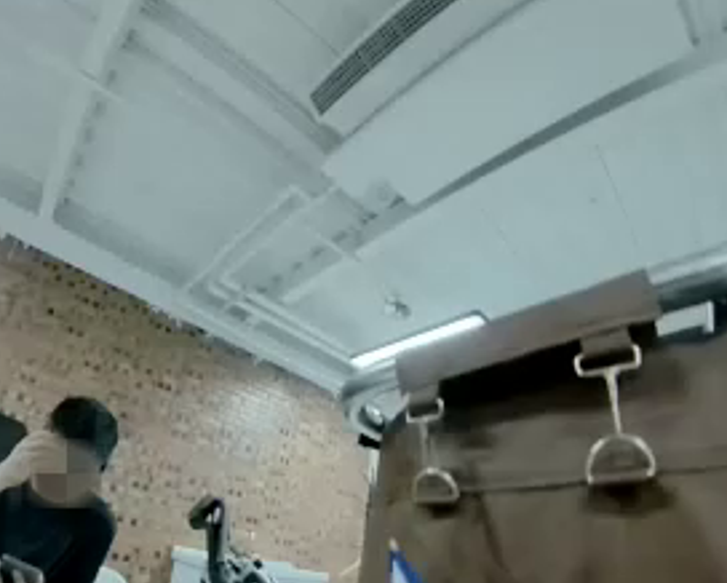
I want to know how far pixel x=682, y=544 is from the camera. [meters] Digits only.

0.121

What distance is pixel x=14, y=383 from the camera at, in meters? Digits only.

1.976

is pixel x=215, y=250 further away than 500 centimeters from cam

no

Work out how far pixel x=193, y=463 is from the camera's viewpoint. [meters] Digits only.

2.565

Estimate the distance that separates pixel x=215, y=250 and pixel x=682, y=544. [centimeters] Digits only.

309.4

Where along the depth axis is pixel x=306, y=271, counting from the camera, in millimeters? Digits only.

2976

